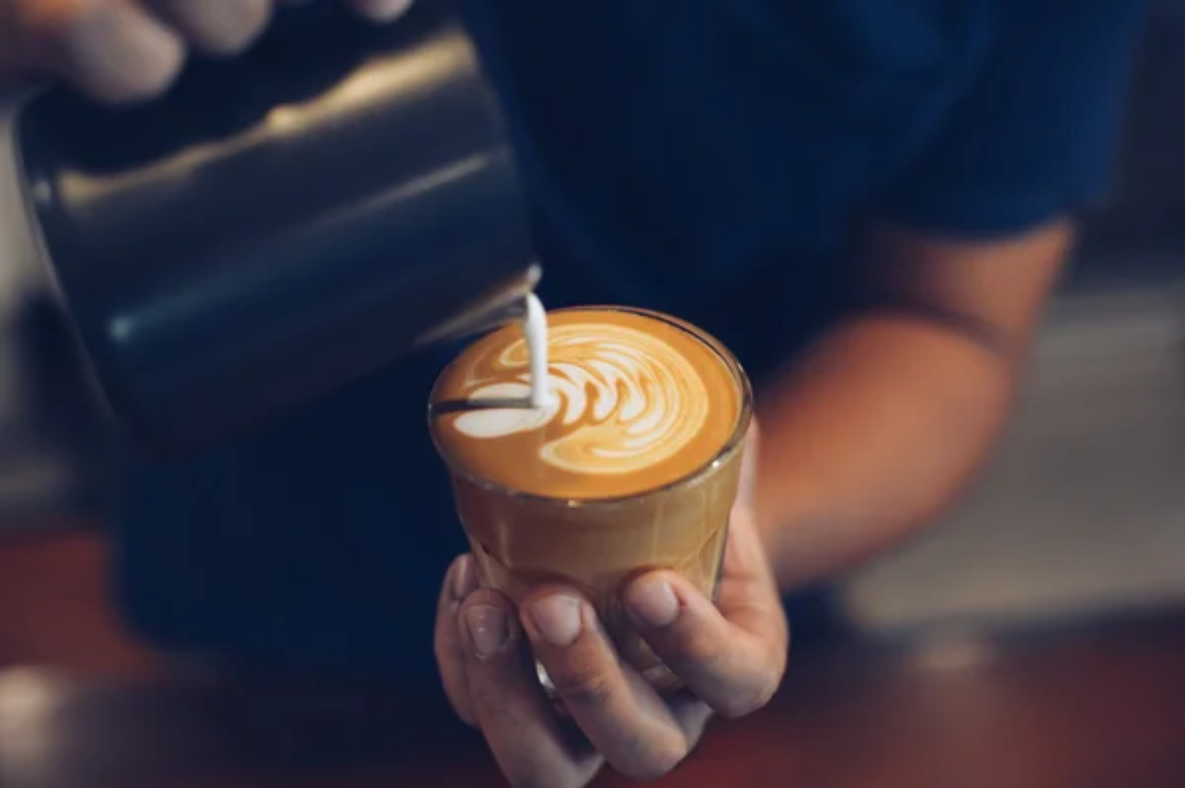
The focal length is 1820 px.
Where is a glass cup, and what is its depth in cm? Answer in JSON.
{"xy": [607, 528], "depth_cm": 47.0}
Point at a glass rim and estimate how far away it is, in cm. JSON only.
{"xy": [654, 490], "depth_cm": 46.5}
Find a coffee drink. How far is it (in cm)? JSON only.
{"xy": [597, 459], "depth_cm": 47.9}
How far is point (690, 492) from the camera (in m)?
0.473
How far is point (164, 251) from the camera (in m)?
0.443
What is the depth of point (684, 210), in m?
0.656
